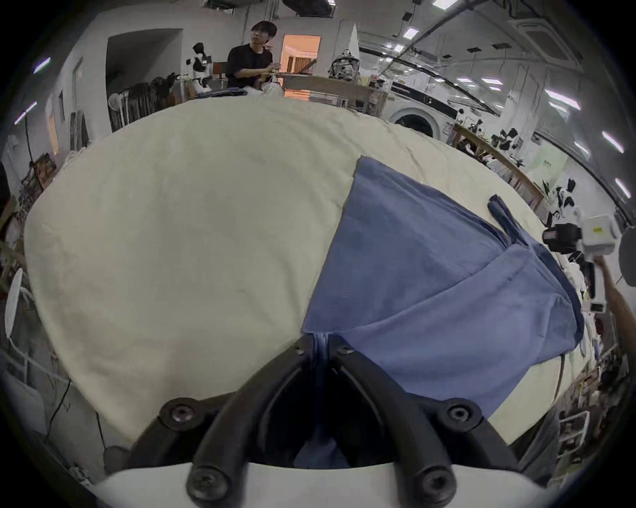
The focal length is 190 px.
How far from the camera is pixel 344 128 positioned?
0.373 m

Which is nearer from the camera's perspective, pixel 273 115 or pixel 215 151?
pixel 215 151

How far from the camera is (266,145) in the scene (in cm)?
24.6

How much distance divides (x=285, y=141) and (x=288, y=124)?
10.8 cm

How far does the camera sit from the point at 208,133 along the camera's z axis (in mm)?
258

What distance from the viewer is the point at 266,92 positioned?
113.2cm

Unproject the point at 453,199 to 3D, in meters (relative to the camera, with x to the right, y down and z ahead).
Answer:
(0.237, -0.096, 0.266)

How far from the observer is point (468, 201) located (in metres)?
0.283

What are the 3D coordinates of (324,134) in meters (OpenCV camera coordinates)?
(0.012, -0.233, 0.317)

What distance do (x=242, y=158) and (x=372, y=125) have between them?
46.7 centimetres

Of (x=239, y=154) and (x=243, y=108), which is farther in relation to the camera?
(x=243, y=108)

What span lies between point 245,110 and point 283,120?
147 mm

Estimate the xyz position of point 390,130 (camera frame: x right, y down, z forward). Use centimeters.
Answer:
(22.8, -39.6, 49.0)

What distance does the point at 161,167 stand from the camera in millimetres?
180

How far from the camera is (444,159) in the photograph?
438 millimetres

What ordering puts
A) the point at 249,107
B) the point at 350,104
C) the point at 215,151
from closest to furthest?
the point at 215,151 → the point at 249,107 → the point at 350,104

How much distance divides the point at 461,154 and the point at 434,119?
67.7 cm

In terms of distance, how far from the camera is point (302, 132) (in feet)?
1.001

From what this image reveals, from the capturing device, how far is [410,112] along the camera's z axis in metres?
1.064

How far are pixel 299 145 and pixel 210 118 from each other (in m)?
0.272

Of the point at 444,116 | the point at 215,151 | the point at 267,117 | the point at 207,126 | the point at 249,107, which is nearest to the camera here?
the point at 215,151

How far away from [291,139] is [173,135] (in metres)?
0.244

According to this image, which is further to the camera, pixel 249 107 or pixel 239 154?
pixel 249 107
